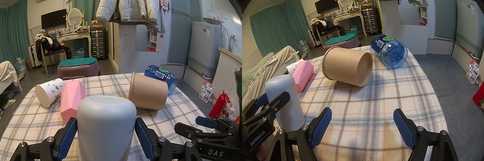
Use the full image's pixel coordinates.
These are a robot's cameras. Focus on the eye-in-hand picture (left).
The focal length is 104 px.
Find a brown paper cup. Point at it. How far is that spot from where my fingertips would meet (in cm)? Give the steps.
Where the fingertips would meet: pixel (105, 119), depth ≈ 13.1 cm
Brown paper cup: pixel (148, 93), depth ≈ 20.6 cm
Ahead = object depth − fingertip depth = 20.6 − 13.1 = 7.5 cm
Right of the fingertips ≈ 9.0 cm
Down from the fingertips ≈ -3.2 cm
Total distance = √(ahead² + right² + down²) = √(7.5² + 9.0² + (-3.2)²) = 12.1 cm
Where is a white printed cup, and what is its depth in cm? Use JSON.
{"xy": [48, 91], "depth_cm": 24.5}
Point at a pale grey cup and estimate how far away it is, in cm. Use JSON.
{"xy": [106, 137], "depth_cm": 8.5}
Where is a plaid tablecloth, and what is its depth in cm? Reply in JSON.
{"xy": [30, 121], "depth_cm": 21.6}
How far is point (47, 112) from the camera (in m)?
0.248
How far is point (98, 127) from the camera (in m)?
0.085
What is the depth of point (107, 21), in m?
0.770
